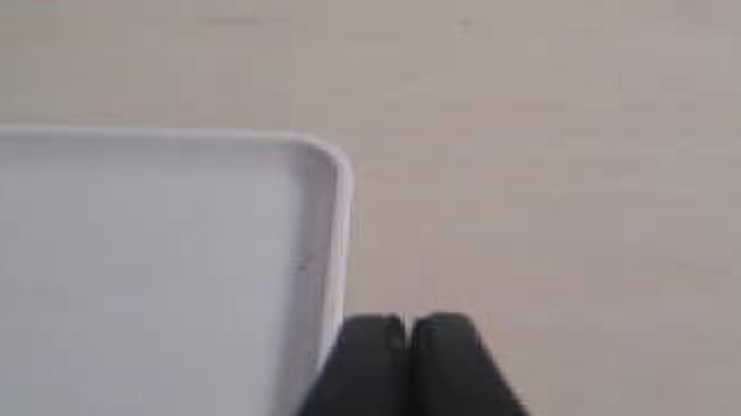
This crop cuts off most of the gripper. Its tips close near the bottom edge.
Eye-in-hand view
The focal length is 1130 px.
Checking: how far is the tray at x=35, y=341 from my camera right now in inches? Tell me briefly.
About 15.0 in.

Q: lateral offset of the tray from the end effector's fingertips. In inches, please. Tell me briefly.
4.7 in to the left, roughly.

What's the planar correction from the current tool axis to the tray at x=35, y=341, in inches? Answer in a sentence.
Move the gripper 4.7 in to the left and 5.5 in down.

